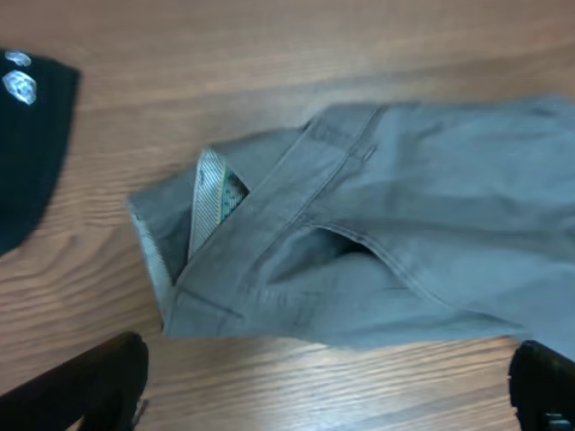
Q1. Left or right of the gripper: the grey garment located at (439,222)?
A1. Right.

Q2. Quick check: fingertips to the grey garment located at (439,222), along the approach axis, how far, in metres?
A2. Approximately 0.212 metres.

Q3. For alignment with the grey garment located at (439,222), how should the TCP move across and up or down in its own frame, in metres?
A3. 0.087 metres to the right / 0.071 metres down.

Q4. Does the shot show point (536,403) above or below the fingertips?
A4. Below.

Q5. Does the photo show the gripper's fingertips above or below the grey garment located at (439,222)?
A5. Below.

